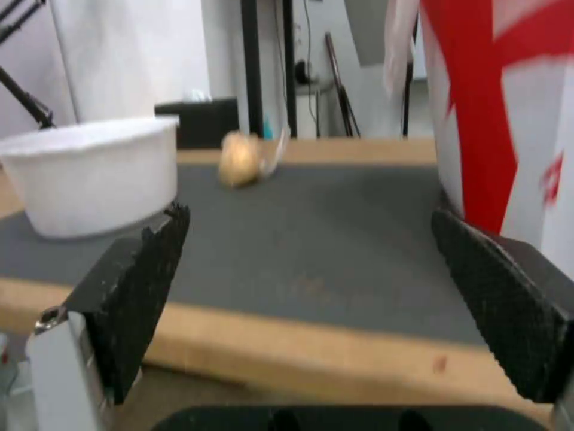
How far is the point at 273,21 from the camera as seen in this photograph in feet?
4.748

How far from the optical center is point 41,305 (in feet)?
0.916

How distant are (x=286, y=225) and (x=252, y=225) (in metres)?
0.046

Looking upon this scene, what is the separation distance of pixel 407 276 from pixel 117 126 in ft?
1.693

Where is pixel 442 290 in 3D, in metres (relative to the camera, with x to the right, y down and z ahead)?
(0.135, 0.051, 0.252)

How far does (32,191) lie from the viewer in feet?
1.150

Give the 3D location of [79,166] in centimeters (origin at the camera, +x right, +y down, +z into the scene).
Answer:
(-24.1, -4.0, 33.5)

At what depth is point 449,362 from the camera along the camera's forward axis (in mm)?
197

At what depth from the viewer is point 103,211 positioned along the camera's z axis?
0.363 meters

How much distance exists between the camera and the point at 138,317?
85 millimetres

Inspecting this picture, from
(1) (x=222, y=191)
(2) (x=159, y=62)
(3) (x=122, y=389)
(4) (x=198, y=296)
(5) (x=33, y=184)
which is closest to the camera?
(3) (x=122, y=389)

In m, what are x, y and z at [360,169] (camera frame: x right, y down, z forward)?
(0.139, -0.062, 0.555)

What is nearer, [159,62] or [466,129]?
[466,129]

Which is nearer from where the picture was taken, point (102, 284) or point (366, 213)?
point (102, 284)

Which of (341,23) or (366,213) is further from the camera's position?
(341,23)

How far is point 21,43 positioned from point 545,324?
1393 mm

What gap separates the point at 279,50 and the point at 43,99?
3.360ft

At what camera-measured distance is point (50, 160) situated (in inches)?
12.83

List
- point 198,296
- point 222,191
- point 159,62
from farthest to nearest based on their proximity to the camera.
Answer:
1. point 159,62
2. point 222,191
3. point 198,296

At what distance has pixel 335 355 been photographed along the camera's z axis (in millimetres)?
211

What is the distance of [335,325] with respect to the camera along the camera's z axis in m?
0.231

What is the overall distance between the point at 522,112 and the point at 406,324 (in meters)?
0.134

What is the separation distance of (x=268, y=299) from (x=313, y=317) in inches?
1.76
